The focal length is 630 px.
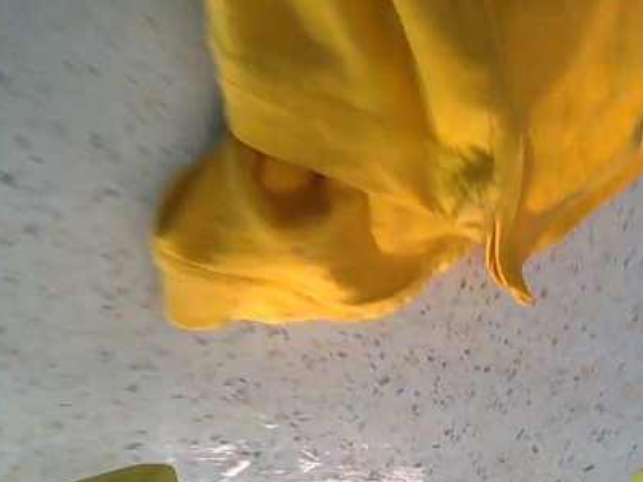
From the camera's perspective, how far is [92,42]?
0.650 feet

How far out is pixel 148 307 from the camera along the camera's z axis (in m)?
0.21

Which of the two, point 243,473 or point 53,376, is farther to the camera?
point 243,473

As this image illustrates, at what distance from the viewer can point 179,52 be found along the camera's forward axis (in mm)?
205

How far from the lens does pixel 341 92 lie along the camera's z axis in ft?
0.58

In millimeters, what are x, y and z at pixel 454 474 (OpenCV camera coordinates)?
(55, 97, 250)

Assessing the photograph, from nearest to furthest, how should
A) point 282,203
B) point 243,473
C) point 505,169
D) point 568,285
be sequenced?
point 505,169 → point 282,203 → point 243,473 → point 568,285

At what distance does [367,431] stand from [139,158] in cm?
12.7

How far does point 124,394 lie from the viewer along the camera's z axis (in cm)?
21.0

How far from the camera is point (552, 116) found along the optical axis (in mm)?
193

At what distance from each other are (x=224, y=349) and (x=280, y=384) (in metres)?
0.02

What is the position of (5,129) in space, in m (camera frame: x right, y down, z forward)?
(-0.091, -0.032, 0.194)

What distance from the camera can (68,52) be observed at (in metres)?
0.20

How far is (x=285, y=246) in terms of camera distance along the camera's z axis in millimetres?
183

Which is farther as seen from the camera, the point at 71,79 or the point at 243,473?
the point at 243,473

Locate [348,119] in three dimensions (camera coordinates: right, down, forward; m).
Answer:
(0.008, -0.034, 0.179)

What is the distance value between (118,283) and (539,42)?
0.491ft

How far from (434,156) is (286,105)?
0.04 metres

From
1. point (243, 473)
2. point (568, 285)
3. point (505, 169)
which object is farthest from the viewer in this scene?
point (568, 285)

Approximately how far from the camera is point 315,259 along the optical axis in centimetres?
18.7

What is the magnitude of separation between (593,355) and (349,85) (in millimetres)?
172

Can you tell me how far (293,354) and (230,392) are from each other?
0.03 metres

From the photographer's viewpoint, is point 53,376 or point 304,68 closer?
point 304,68
